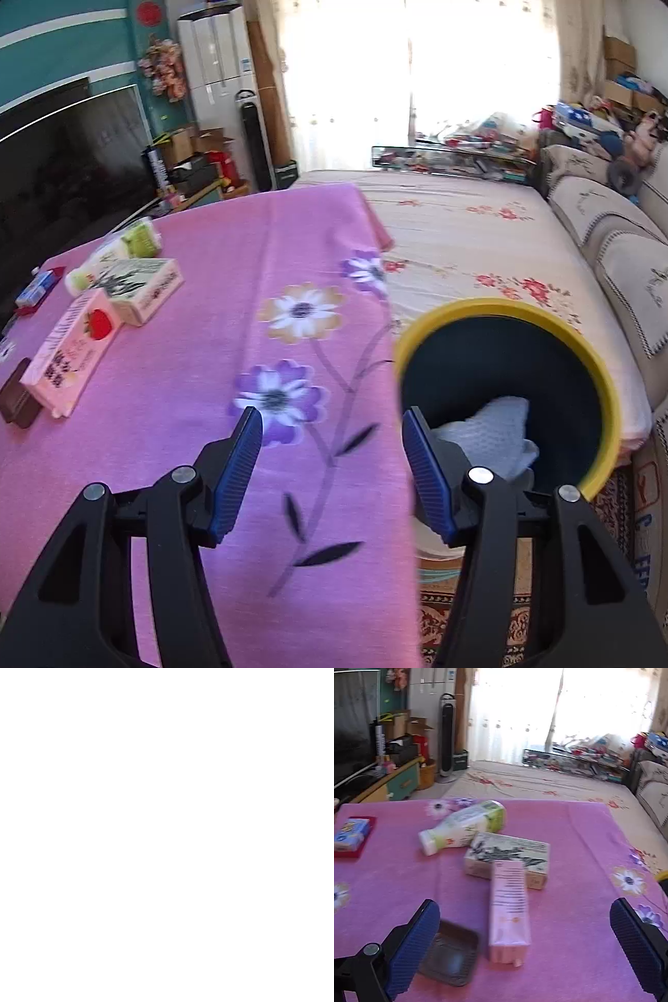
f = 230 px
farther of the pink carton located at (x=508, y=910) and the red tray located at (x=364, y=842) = the red tray
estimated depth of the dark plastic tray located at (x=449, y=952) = 23 centimeters
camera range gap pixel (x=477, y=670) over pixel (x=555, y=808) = 175 centimeters
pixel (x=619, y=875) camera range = 35 centimeters
